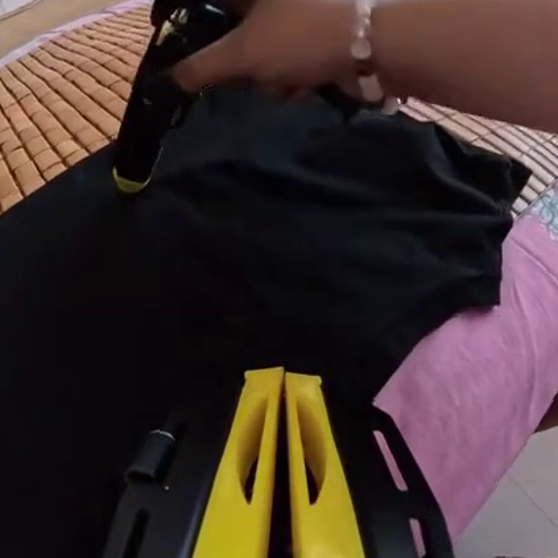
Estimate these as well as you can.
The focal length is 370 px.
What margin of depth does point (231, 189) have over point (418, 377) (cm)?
7.0 cm
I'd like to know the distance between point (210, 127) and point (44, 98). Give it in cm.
27.2 cm
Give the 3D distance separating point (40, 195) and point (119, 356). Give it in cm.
17.1 cm
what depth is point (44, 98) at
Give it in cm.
38.8 cm
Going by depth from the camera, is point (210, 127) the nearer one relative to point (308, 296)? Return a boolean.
false
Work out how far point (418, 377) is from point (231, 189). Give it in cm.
16.3 cm
